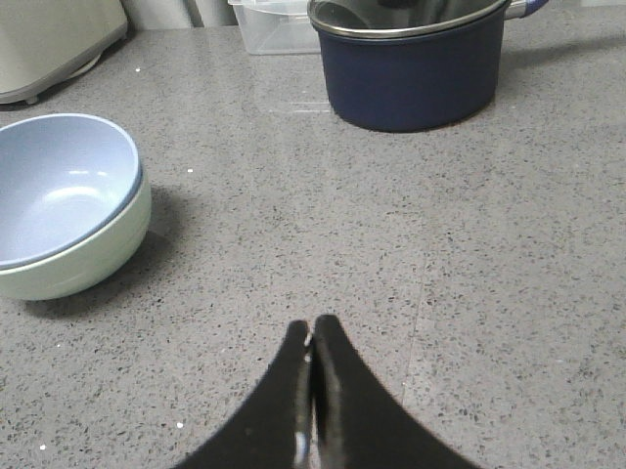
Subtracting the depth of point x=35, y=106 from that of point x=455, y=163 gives -21 centimetres.
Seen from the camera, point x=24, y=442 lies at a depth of 26 centimetres.
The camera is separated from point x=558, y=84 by 44 centimetres.
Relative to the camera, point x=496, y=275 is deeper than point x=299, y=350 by 19 centimetres.
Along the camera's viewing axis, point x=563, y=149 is 37 centimetres out.
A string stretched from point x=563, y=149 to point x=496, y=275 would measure 14 centimetres.
